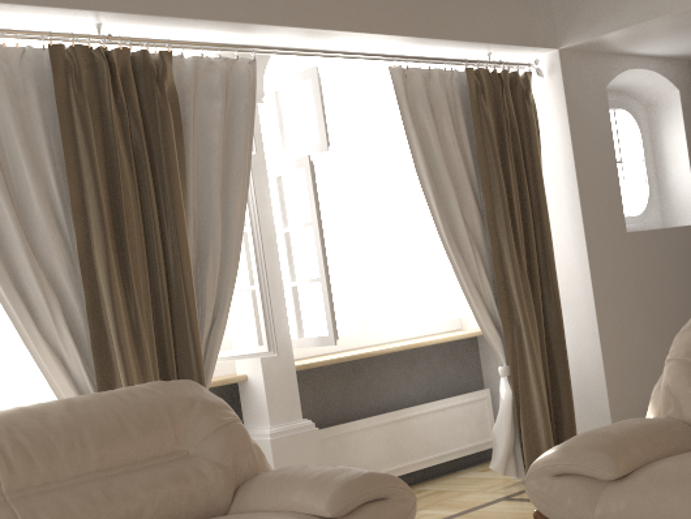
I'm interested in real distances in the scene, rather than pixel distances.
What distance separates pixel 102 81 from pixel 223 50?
68 centimetres

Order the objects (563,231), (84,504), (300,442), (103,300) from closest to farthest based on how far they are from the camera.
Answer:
(84,504), (103,300), (300,442), (563,231)

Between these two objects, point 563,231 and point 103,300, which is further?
point 563,231

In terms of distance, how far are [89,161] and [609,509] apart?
92.1 inches

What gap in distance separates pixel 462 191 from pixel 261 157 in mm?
1099

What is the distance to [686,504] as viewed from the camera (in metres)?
3.13

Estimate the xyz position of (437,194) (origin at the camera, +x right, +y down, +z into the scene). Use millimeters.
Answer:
(467, -327, 5855)

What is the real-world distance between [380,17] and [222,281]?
1.51 metres

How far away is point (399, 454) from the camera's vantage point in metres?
6.32

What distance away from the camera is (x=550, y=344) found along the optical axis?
624cm

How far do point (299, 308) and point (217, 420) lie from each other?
1978 millimetres

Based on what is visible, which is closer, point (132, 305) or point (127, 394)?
point (127, 394)

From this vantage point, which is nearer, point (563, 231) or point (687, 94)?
point (563, 231)

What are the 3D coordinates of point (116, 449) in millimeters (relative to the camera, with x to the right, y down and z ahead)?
(-710, 591, 3622)

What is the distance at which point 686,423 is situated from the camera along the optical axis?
147 inches

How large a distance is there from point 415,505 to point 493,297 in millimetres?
2571

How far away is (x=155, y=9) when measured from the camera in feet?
15.2

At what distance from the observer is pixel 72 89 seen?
176 inches

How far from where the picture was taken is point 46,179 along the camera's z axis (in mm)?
4432

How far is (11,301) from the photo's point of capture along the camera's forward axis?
14.0 ft

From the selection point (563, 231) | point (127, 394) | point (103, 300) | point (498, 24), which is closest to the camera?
point (127, 394)

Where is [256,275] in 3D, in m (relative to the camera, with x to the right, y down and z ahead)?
(-0.40, 0.07, 5.27)

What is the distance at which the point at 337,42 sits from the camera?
18.1 ft
